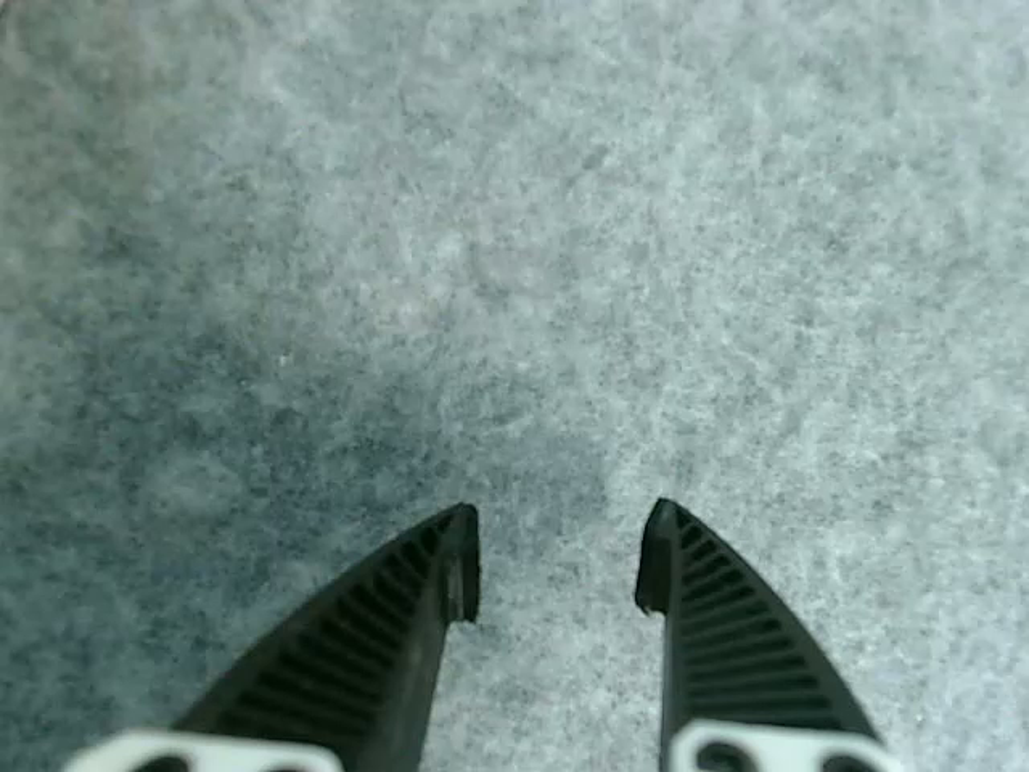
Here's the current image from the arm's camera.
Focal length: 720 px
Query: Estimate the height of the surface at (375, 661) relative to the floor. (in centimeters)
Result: ~4.4 cm
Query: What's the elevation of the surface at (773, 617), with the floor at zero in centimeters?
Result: ~4.6 cm
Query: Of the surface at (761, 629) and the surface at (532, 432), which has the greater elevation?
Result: the surface at (761, 629)
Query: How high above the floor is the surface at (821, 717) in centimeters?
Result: ~6.0 cm
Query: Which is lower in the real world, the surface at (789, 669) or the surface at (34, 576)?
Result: the surface at (34, 576)
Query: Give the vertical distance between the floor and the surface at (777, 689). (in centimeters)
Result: ~5.6 cm
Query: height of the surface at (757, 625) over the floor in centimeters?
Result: ~4.7 cm
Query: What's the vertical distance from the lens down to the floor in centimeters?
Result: ~13.7 cm
